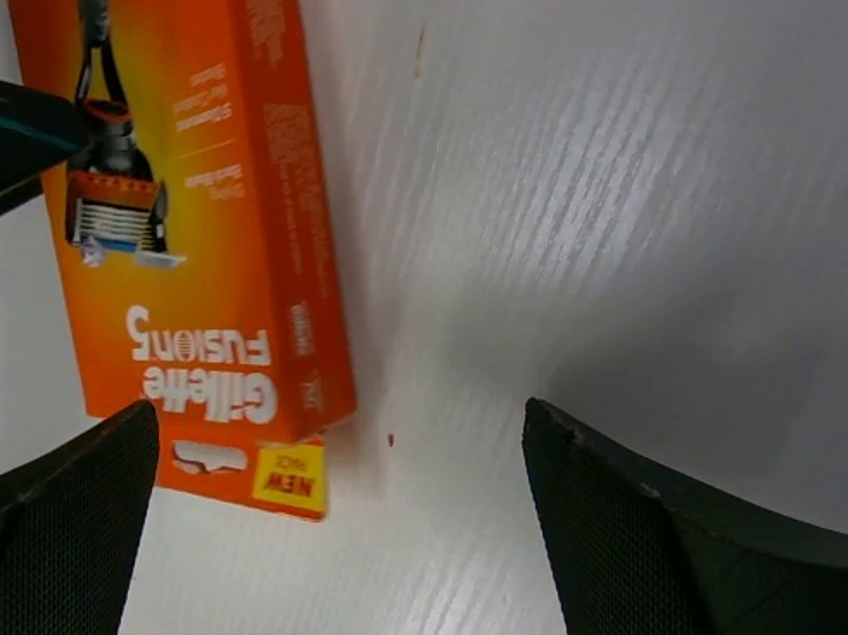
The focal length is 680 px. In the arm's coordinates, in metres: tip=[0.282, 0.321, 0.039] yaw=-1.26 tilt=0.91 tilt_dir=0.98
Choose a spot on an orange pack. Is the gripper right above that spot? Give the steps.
Orange pack: at (154, 16)
Going straight down, the gripper lands at: (413, 386)
Error right in the picture ~ -0.063 m
Error up in the picture ~ 0.094 m
Picture right, in the arm's axes = (cos(yaw), sin(yaw)) = (cos(-1.26), sin(-1.26)) = (0.306, -0.952)
Picture up, in the arm's axes = (-sin(yaw), cos(yaw)) = (0.952, 0.306)
Move = error right * picture right + error up * picture up = -0.063 * (0.306, -0.952) + 0.094 * (0.952, 0.306) = (0.070, 0.089) m
Target = tip + move = (0.282, 0.321) + (0.070, 0.089) = (0.352, 0.410) m
Distance to move = sqrt(0.070**2 + 0.089**2) = 0.113 m
Lined up (within 0.02 m)? 0.113 >= 0.02, so no
